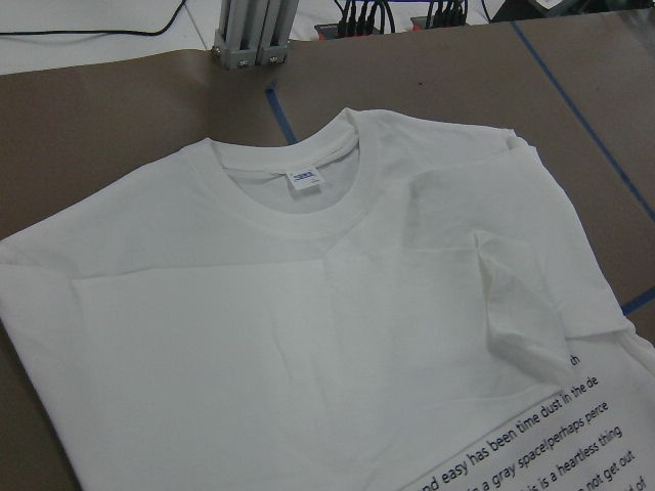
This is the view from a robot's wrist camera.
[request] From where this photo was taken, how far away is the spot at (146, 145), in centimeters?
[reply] 40.6
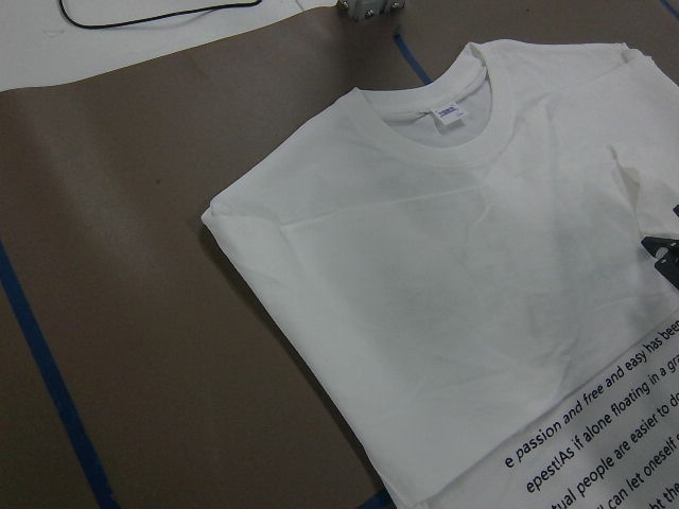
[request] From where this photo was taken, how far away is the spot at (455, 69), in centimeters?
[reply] 50.5
